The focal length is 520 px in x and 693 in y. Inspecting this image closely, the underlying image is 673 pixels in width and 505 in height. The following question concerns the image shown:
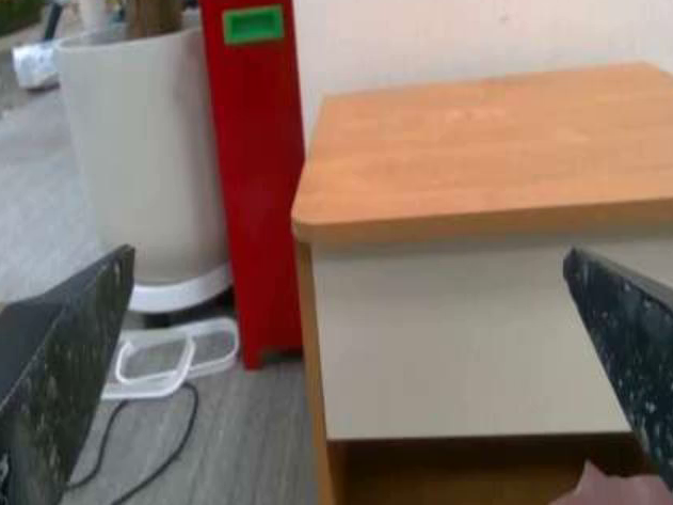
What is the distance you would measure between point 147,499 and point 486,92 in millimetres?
657

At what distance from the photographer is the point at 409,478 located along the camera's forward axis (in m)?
0.710

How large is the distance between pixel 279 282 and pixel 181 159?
0.264m

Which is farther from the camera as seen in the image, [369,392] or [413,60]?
[413,60]

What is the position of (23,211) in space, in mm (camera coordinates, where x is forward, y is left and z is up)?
(1768, 1112, 108)

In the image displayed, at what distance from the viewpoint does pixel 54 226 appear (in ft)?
5.387

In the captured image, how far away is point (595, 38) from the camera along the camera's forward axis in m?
0.684

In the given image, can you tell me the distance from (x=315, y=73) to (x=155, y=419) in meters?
0.551

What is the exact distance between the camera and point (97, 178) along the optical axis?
0.999m

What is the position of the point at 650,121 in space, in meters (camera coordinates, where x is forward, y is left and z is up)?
(0.473, -0.274, 0.086)

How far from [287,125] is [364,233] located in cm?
52.0

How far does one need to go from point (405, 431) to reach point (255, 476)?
1.432 ft

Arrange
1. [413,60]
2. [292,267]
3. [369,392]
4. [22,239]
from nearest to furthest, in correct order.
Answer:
1. [369,392]
2. [413,60]
3. [292,267]
4. [22,239]

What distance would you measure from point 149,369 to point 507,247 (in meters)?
0.799

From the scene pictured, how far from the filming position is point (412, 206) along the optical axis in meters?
0.386

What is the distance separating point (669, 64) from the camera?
68.9 centimetres

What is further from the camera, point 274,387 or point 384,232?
point 274,387

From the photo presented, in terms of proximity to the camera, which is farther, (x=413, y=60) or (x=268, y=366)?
(x=268, y=366)

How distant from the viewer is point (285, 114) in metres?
0.862

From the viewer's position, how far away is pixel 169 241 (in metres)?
1.036

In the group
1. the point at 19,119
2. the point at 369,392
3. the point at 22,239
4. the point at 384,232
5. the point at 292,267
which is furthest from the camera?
the point at 19,119

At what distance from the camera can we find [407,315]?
41.4 centimetres

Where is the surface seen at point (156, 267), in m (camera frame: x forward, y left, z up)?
(1.057, 0.375, -0.023)
